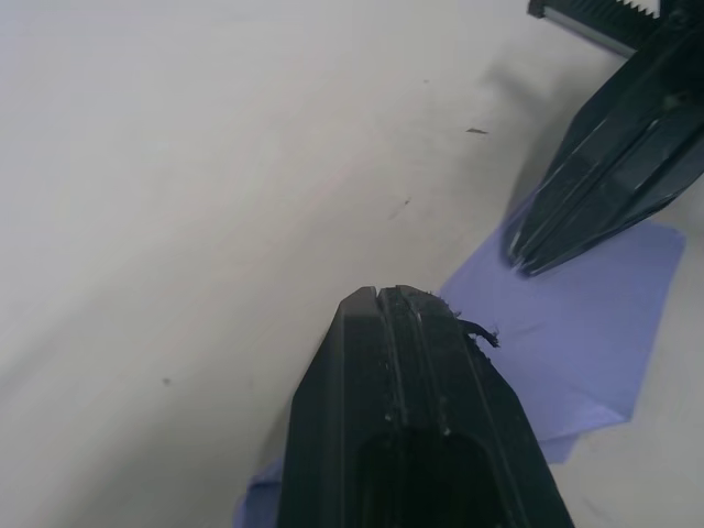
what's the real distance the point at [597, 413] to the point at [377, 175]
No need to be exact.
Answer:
The distance is about 8 cm.
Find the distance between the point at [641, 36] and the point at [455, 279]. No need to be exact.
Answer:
I get 8 cm.
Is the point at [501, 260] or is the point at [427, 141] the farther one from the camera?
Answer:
The point at [427, 141].
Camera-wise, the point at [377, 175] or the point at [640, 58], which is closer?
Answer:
That's the point at [640, 58].
